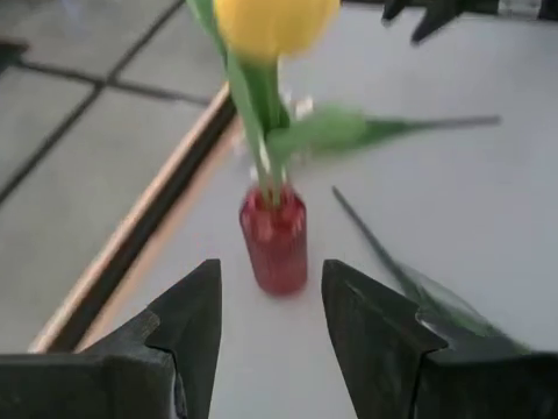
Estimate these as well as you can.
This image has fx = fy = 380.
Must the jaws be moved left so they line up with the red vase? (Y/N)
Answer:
N.
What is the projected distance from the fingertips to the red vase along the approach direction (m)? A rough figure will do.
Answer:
0.15 m.
